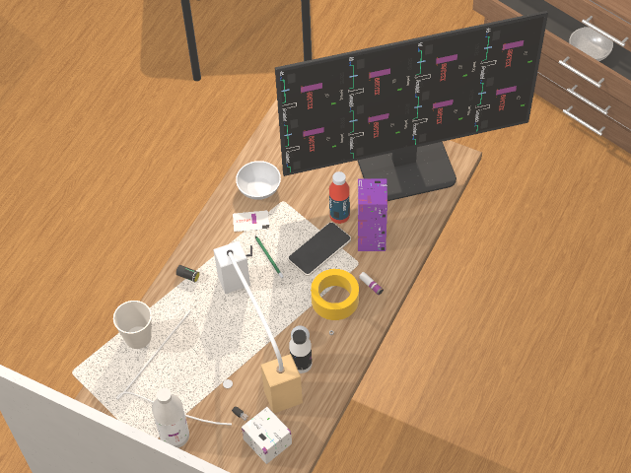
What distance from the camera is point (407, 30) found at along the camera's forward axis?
444.3 centimetres

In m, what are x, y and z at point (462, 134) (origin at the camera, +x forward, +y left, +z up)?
(3.097, -0.358, 0.248)

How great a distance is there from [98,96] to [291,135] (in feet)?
5.10

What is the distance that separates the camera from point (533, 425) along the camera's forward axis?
358.9 cm

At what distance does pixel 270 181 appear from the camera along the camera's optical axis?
3142 mm

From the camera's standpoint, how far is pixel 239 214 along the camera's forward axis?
3095mm

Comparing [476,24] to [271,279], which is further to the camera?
[476,24]

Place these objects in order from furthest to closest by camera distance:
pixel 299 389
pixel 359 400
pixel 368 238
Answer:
1. pixel 359 400
2. pixel 368 238
3. pixel 299 389

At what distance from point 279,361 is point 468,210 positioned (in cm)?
153.2

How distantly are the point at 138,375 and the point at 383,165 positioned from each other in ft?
2.65

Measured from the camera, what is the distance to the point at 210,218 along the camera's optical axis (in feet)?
10.15

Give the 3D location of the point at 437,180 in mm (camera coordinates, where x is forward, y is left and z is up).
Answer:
(3126, -299, 137)

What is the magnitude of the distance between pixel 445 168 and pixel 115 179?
1363 mm

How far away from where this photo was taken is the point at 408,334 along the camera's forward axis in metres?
3.76

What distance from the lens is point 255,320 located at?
2.93 m

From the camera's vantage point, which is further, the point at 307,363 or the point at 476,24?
the point at 476,24

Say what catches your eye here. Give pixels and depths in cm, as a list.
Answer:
- card (250, 221): 308.3 cm

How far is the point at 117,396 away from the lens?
9.261 ft
